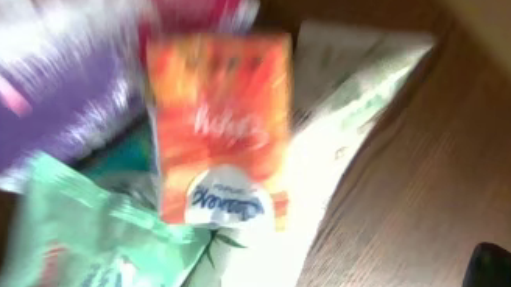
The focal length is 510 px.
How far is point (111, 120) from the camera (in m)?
0.18
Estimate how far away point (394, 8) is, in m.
0.31
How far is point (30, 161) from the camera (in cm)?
17.3
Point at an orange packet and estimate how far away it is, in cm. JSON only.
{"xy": [218, 75], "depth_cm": 17.3}
